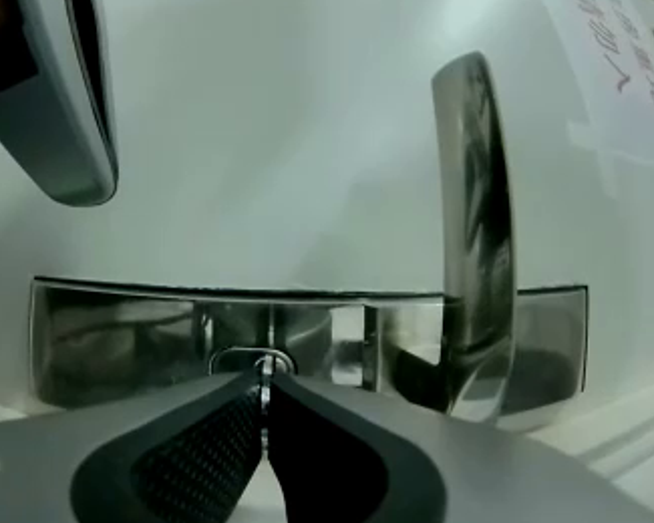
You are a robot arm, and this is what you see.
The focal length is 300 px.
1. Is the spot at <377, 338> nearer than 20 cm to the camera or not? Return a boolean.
true
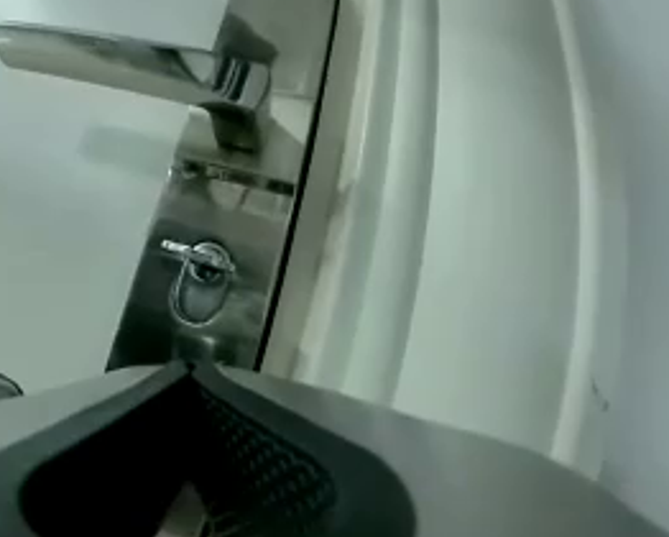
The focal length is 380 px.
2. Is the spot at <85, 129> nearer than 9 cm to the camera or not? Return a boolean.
false
